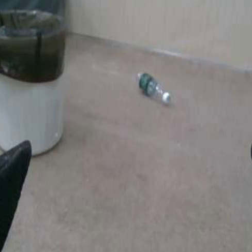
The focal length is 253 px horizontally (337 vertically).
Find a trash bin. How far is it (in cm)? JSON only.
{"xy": [22, 77], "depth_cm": 59.1}
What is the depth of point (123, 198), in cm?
58.0
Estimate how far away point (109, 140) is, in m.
0.762
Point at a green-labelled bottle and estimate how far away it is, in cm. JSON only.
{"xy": [154, 88], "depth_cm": 101.0}
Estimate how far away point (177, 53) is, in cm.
153.8
